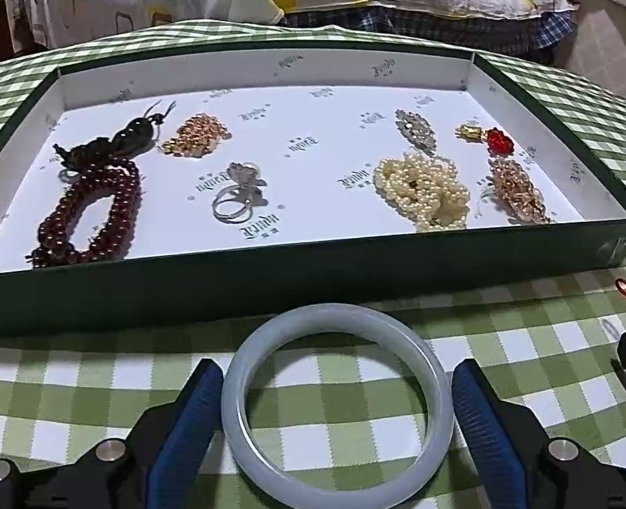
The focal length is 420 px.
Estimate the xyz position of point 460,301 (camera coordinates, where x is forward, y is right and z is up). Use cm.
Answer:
(16.2, 6.0, -1.9)

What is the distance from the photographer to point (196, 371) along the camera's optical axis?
0.108 metres

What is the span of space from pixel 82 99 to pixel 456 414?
30.9cm

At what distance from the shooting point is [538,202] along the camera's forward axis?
19.9 centimetres

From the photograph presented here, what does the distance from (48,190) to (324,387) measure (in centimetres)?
18.2

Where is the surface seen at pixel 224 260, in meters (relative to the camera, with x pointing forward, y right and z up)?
(0.123, -0.026, -0.002)

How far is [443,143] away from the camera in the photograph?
25.0 centimetres

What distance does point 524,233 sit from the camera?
143mm

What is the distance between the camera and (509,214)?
0.204 metres

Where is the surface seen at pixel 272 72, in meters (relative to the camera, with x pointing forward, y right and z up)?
(0.287, -0.031, 0.133)

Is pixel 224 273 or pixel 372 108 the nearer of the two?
pixel 224 273

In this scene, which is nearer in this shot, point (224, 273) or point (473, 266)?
point (224, 273)

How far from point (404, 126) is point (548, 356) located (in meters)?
0.170

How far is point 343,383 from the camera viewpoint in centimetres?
13.5

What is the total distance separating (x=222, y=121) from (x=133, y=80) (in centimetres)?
8.7

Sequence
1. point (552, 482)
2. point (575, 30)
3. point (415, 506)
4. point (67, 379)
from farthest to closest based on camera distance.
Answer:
point (575, 30)
point (67, 379)
point (415, 506)
point (552, 482)

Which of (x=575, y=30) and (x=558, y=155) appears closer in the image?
(x=558, y=155)

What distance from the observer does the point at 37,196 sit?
19.4cm

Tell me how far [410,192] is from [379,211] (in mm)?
18

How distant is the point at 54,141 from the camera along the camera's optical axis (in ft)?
0.768

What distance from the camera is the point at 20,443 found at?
0.106 metres

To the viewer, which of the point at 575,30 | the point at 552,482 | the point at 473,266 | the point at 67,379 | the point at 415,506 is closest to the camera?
the point at 552,482

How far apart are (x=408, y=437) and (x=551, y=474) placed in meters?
0.063
